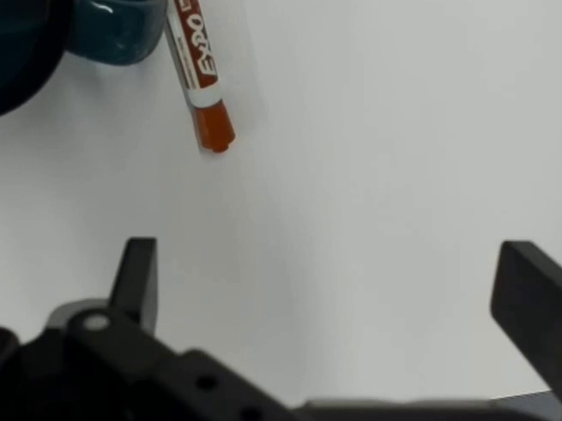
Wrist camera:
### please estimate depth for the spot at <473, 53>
Close to 32.7 centimeters.

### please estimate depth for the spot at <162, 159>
Close to 33.8 centimeters.

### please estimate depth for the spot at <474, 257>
Close to 39.4 centimeters.

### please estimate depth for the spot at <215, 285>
Close to 38.6 centimeters.

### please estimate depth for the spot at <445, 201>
Close to 37.1 centimeters.

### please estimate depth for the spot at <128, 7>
Close to 22.4 centimeters.

